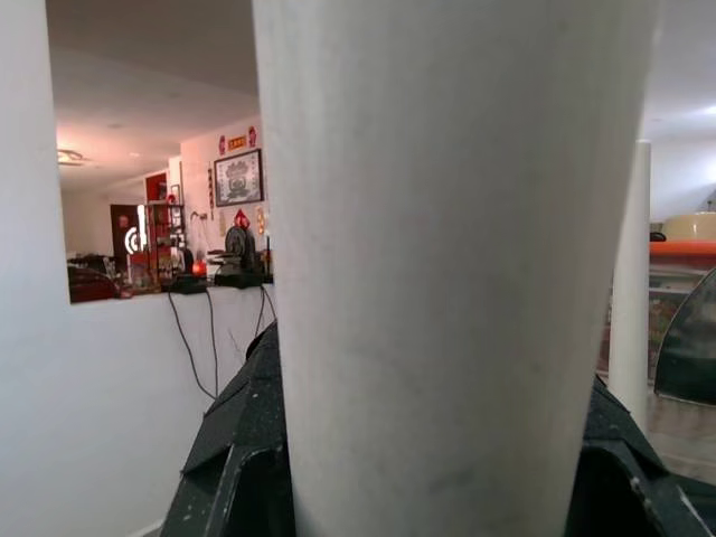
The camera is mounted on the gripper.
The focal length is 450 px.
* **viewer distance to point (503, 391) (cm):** 5.2
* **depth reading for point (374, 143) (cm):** 4.5
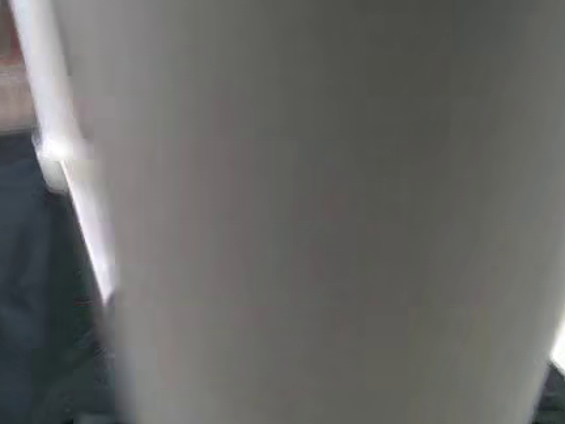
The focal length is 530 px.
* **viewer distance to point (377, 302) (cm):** 4.9
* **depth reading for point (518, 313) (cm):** 5.4
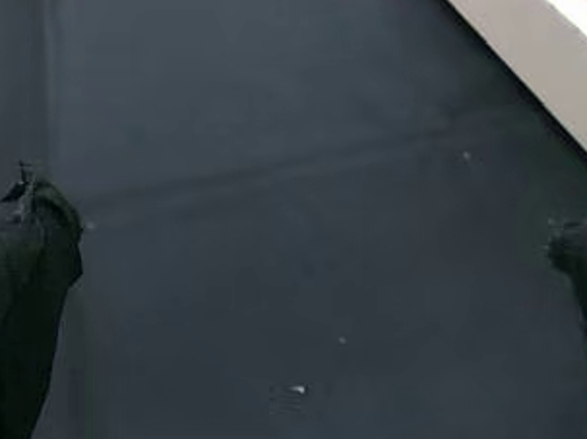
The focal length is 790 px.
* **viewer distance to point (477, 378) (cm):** 19.1
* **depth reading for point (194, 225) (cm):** 23.2
